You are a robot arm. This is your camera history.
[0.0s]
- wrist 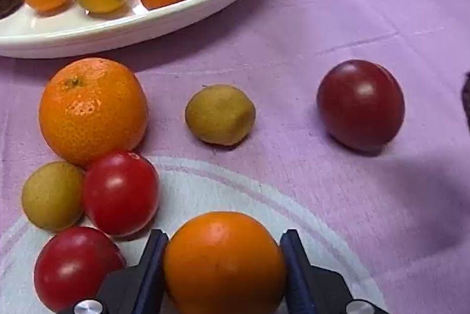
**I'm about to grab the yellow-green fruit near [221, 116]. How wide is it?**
2.8 cm

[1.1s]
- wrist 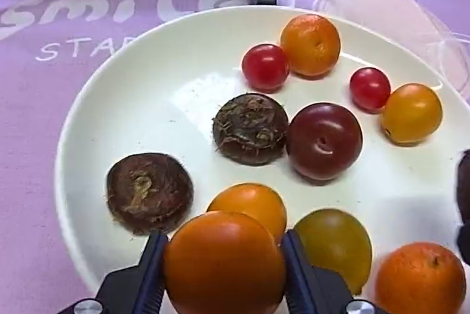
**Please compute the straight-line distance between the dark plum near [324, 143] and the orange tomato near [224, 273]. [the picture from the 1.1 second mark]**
10.3 cm

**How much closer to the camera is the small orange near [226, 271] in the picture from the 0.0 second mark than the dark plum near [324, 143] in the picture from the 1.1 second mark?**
8.2 cm

